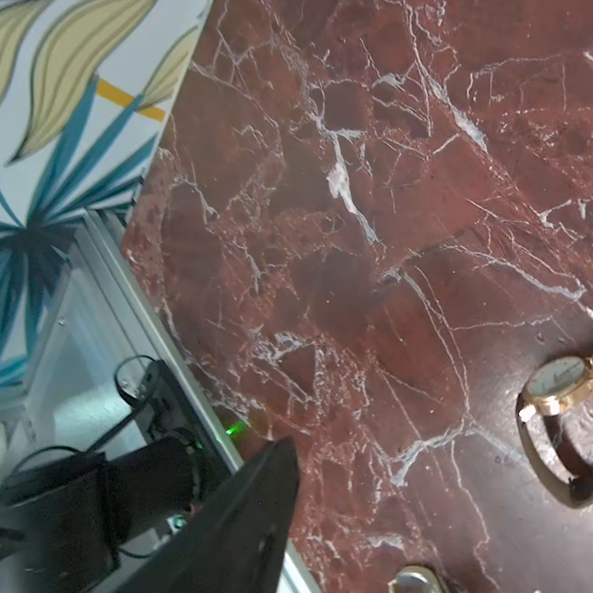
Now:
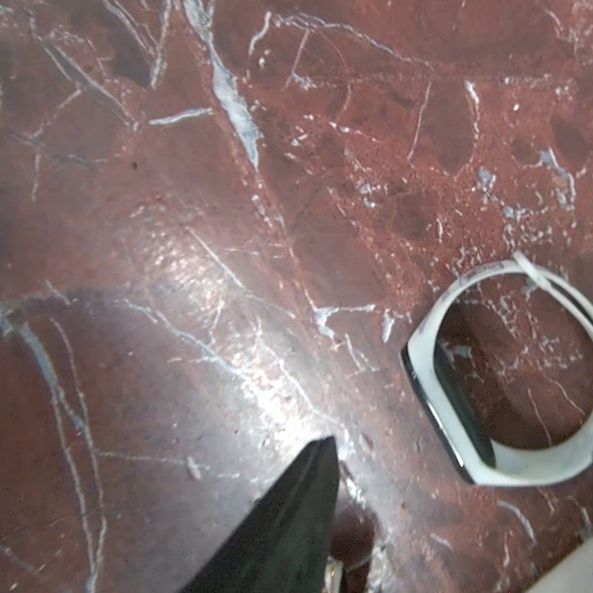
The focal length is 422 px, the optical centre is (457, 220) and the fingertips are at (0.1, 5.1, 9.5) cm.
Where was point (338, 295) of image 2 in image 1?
[548, 202]
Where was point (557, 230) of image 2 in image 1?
out of view
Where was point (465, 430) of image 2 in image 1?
out of view
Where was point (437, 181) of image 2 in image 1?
[584, 115]
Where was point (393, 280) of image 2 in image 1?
[577, 181]
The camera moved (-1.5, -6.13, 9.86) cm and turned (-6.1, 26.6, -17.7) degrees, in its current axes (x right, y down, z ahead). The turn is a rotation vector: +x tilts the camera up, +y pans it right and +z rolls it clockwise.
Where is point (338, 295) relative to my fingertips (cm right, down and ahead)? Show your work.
Same point in image 1: (548, 202)
Lens distortion: small
Corrected for the turn = (548, 202) rotated by (6.1, -26.6, 17.7) degrees = (360, 154)
Disparity in y = 154 - 295 = -141 px
Pixels from centre = 154 - 220 = -66 px
Depth = (focal length × move down - pixels from centre × move ahead) / disparity = (422 × (-6.13) - (-66) × 9.86) / (-141) = (-2586.86 - (-650.76)) / (-141) = -1936.1 / (-141) = 13.7 cm
Right of the camera ≈ -3.9 cm
Down from the camera ≈ 2.3 cm
From the fingertips = (right, down, depth) - fingertips = (-3.9, 2.3, 13.7) - (0.1, 5.1, 9.5) = (-4.0, -2.8, 4.2) cm
Would closing now pinch that exact spot? no
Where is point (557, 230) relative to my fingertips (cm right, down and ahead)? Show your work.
Same point in image 1: out of view, so can't triangulate
Estimated depth ≈ 14.3 cm
Right of the camera = (x - centre x) × depth / focal length = (557 - 457) × 14.3 / 422 = 3.4 cm
Down from the camera = (y - centre y) × depth / focal length = (230 - 220) × 14.3 / 422 = 0.3 cm
From the fingertips = (right, down, depth) - fingertips = (3.4, 0.3, 14.3) - (0.1, 5.1, 9.5) = (3.3, -4.8, 4.8) cm
Would closing now pinch that exact spot? no
